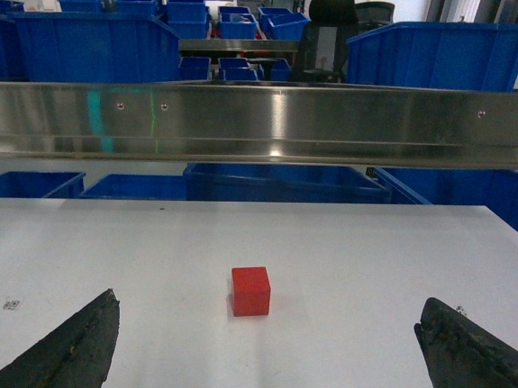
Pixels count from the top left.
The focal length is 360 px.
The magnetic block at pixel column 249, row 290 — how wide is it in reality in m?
0.037 metres.
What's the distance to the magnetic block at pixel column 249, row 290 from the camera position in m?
0.348 metres.
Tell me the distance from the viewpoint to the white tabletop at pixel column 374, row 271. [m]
0.435 metres.
